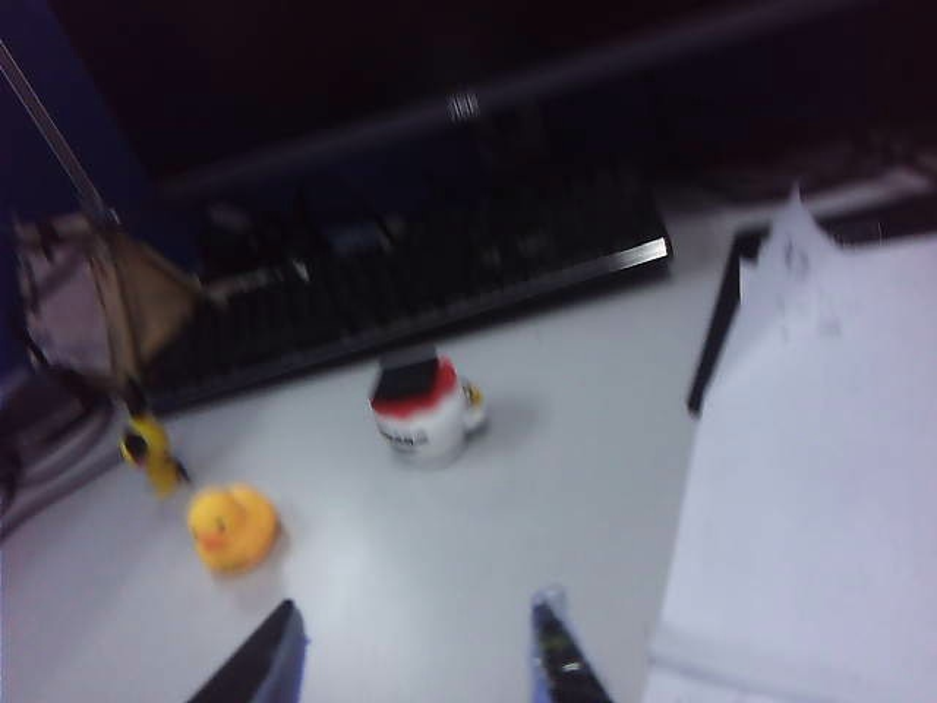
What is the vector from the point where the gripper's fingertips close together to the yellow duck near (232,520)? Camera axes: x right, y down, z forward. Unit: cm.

-12.1, 5.4, 26.0

